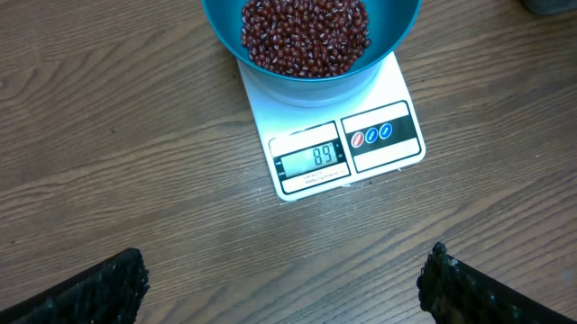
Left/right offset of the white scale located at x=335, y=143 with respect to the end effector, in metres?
right 0.044
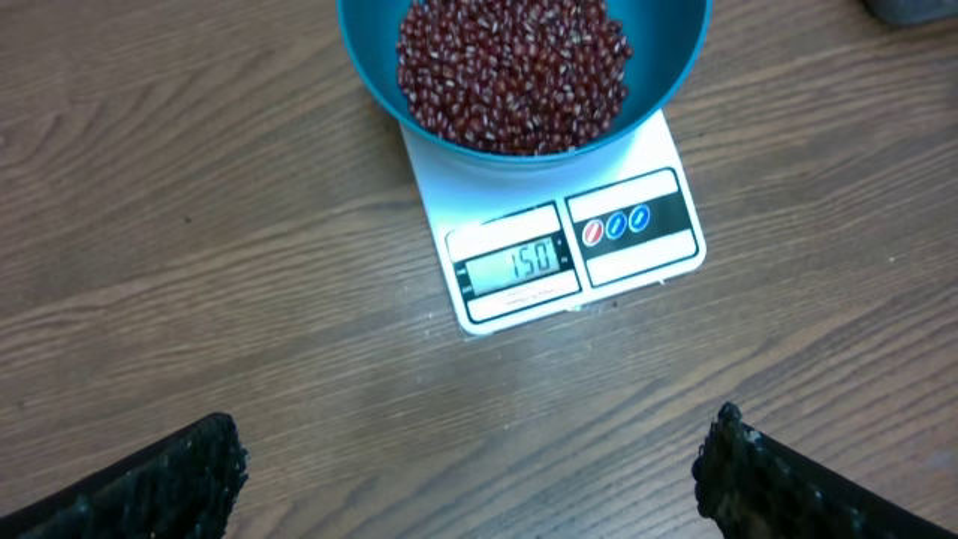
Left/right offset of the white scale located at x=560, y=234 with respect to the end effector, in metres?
right 0.047
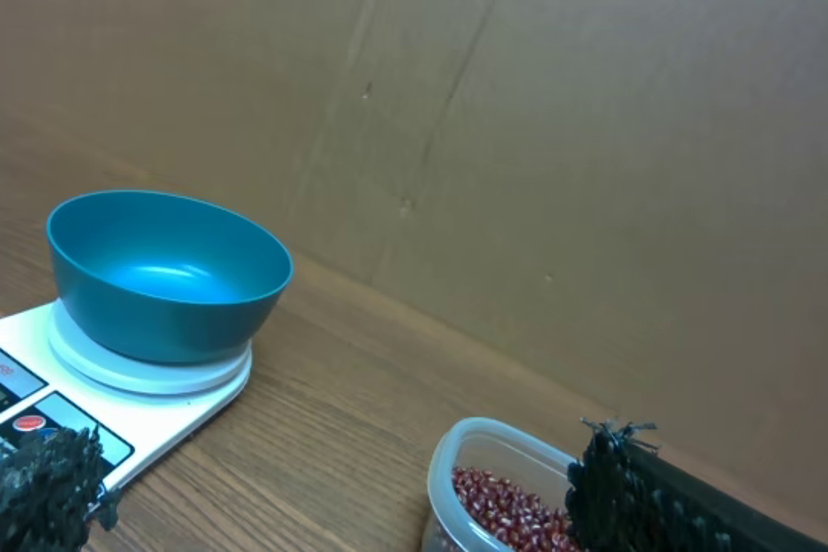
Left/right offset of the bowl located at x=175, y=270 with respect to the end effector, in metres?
left 0.145
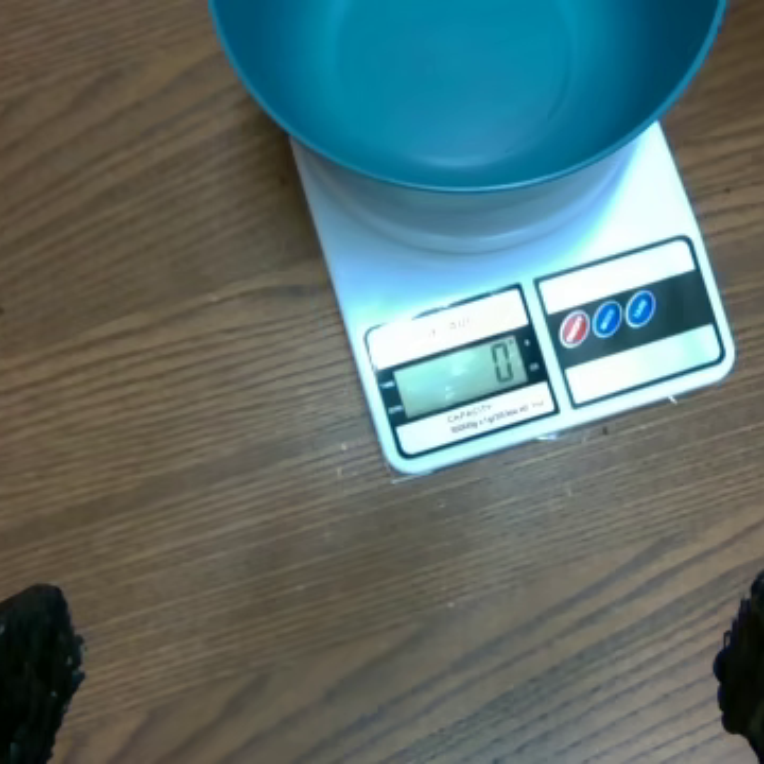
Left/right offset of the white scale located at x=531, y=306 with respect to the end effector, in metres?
right 0.048
